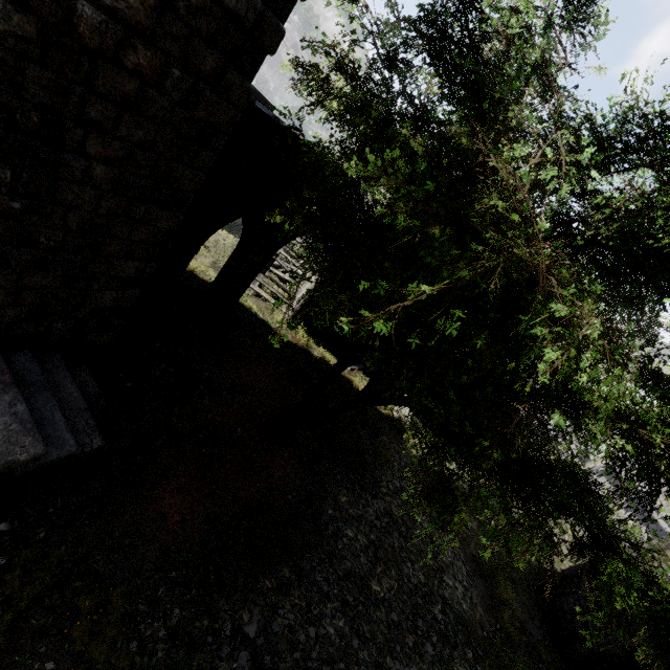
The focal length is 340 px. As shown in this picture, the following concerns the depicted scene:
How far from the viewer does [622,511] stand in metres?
35.5

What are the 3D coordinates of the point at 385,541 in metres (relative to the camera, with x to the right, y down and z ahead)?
(1.42, 5.78, 9.36)

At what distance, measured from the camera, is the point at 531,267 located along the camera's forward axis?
9.89ft

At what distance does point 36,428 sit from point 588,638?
922cm

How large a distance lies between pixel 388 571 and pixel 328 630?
2667mm

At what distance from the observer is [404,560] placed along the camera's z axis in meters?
9.46

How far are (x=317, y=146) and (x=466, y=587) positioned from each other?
42.0ft

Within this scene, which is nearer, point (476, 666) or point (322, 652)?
point (322, 652)

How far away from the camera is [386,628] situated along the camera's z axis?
7520 millimetres

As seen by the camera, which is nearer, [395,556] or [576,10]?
[576,10]

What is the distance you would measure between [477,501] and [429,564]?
704 centimetres

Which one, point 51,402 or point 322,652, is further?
point 322,652

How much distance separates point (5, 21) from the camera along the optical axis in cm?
322

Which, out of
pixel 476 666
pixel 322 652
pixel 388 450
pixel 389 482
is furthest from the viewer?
pixel 388 450

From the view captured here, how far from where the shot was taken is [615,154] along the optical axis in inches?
187

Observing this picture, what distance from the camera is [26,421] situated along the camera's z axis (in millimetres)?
5105

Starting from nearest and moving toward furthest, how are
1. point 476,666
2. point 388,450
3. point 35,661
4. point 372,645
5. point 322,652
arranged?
point 35,661 → point 322,652 → point 372,645 → point 476,666 → point 388,450

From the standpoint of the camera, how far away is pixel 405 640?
300 inches

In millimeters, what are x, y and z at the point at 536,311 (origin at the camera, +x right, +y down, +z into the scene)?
(1668, -195, 2773)

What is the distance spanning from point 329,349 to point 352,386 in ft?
7.97

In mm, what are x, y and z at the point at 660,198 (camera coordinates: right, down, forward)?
(3724, -1565, 3838)

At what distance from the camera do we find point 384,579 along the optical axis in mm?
8508

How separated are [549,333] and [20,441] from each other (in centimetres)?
696
